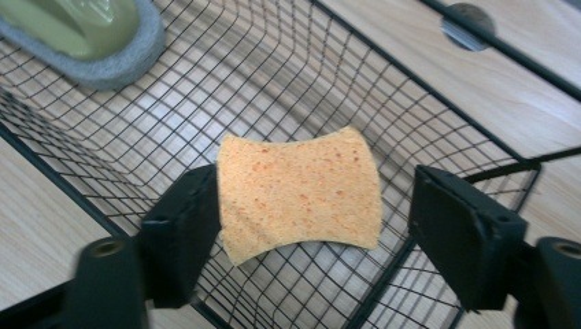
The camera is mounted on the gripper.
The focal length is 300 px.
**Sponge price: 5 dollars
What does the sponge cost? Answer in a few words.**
5 dollars

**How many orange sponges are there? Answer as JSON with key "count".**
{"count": 1}

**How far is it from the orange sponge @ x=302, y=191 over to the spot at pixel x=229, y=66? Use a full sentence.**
Measured point to point, the orange sponge @ x=302, y=191 and the spot at pixel x=229, y=66 are 0.115m apart.

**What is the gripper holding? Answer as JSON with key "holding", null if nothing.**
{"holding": null}

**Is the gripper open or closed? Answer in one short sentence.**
The gripper is open.

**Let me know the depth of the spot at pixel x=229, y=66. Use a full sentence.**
The spot at pixel x=229, y=66 has a depth from the camera of 0.225m.

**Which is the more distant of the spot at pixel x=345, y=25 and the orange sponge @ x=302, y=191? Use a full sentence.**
Of the spot at pixel x=345, y=25 and the orange sponge @ x=302, y=191, the more remote from the camera is the orange sponge @ x=302, y=191.

